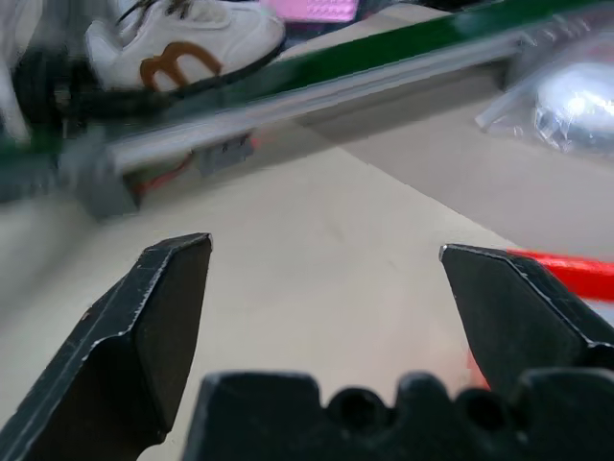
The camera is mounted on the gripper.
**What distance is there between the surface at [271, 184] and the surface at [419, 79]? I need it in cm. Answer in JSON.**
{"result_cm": 18.0}

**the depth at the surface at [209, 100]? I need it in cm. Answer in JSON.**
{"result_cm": 35.6}

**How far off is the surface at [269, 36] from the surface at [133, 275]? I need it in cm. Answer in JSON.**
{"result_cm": 31.0}

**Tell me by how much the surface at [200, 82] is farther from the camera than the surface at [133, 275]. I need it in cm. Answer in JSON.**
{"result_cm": 26.4}

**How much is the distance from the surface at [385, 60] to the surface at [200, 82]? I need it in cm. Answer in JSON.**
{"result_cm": 17.9}

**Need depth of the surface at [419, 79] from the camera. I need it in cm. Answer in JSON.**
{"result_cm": 37.5}

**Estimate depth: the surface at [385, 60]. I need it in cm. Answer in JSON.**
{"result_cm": 37.2}

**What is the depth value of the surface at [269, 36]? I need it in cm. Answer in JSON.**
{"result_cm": 32.6}

